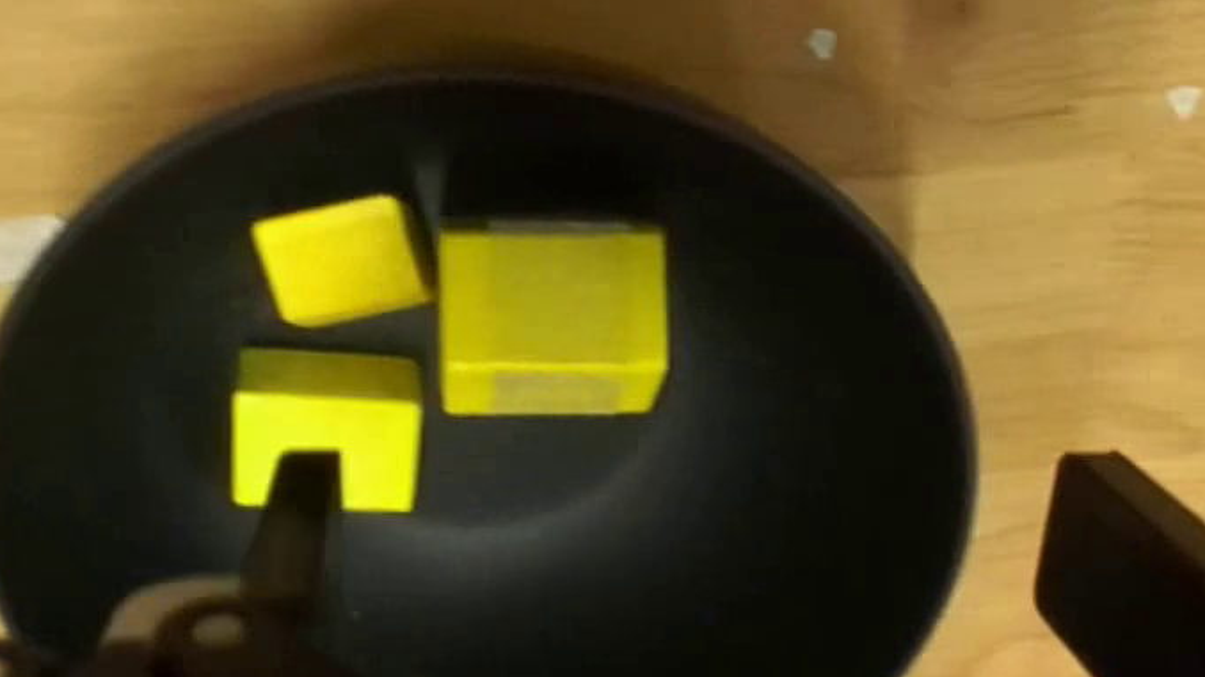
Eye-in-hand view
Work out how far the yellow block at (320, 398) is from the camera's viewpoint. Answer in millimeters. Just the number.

256

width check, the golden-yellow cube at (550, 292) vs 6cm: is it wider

No.

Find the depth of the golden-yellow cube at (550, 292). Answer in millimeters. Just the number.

230

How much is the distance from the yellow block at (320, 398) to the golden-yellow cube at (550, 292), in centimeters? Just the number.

5.4

